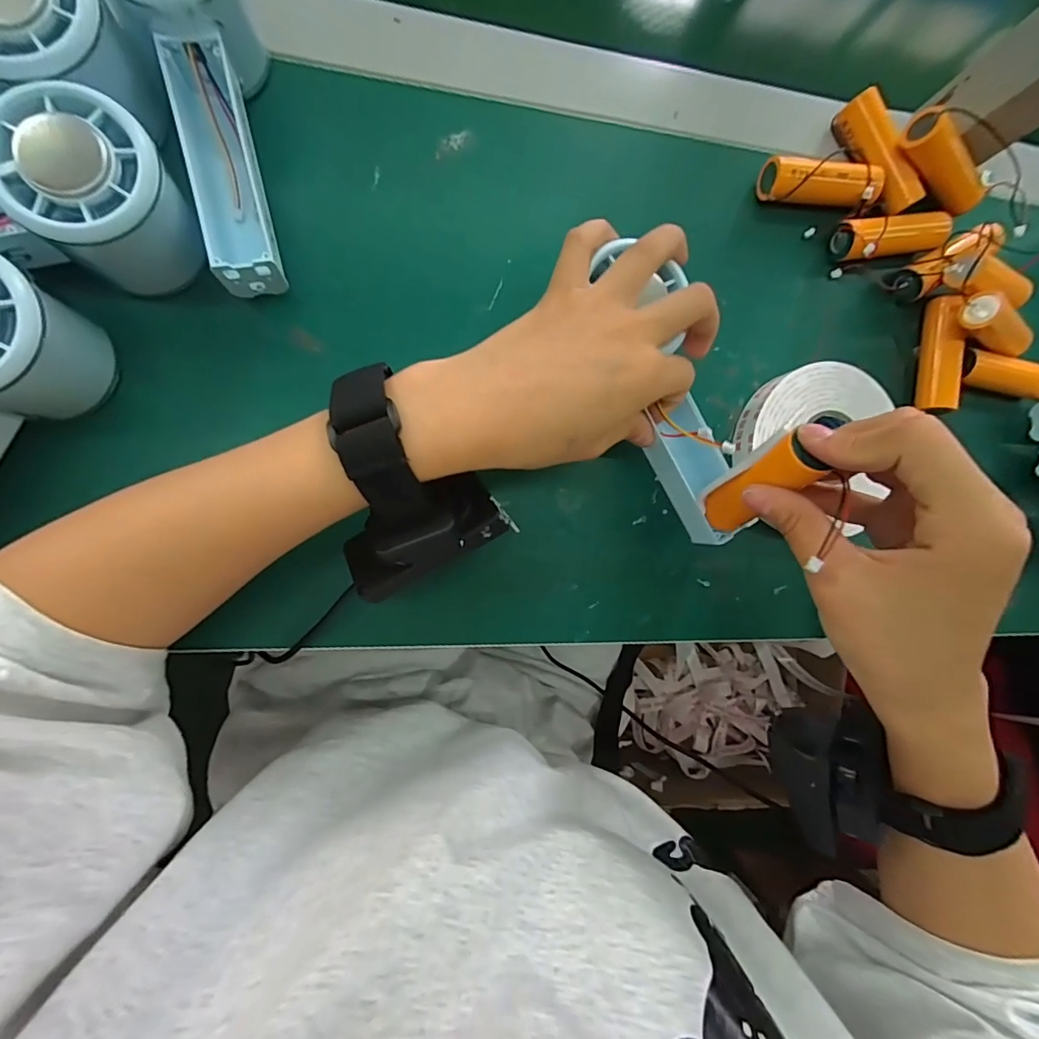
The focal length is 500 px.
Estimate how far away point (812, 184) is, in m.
0.286
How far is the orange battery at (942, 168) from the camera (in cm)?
30.0
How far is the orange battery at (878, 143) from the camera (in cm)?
30.5
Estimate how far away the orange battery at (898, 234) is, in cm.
31.1
